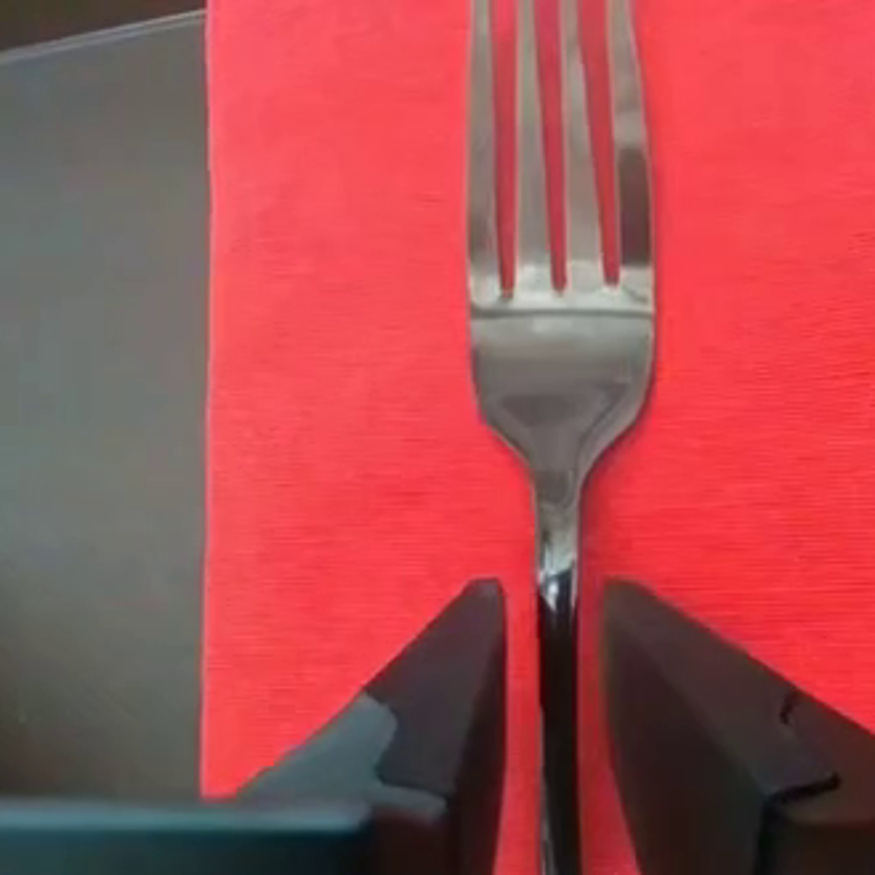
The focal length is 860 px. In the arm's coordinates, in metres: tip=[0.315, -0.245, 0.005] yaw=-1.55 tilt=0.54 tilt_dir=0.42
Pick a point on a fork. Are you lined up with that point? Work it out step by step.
Fork: at (554, 293)
Spot straight below the gripper: (570, 620)
Error right in the image ~ -0.001 m
Error up in the image ~ 0.042 m
Image right, in the arm's axes = (cos(yaw), sin(yaw)) = (cos(-1.55), sin(-1.55)) = (0.021, -1.000)
Image up, in the arm's axes = (-sin(yaw), cos(yaw)) = (1.000, 0.021)
Move = error right * image right + error up * image up = -0.001 * (0.021, -1.000) + 0.042 * (1.000, 0.021) = (0.042, 0.002) m
New position = tip + move = (0.315, -0.245) + (0.042, 0.002) = (0.357, -0.243) m
Length of the move = sqrt(0.042**2 + 0.002**2) = 0.042 m
Lined up (within 0.02 m)? 0.042 >= 0.02, so no
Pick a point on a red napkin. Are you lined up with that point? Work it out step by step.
Red napkin: at (807, 347)
Spot straight below the gripper: (570, 620)
Error right in the image ~ 0.031 m
Error up in the image ~ 0.034 m
Image right, in the arm's axes = (cos(yaw), sin(yaw)) = (cos(-1.55), sin(-1.55)) = (0.021, -1.000)
Image up, in the arm's axes = (-sin(yaw), cos(yaw)) = (1.000, 0.021)
Move = error right * image right + error up * image up = 0.031 * (0.021, -1.000) + 0.034 * (1.000, 0.021) = (0.035, -0.030) m
New position = tip + move = (0.315, -0.245) + (0.035, -0.030) = (0.350, -0.275) m
Length of the move = sqrt(0.035**2 + (-0.030)**2) = 0.046 m
Lined up (within 0.02 m)? 0.046 >= 0.02, so no
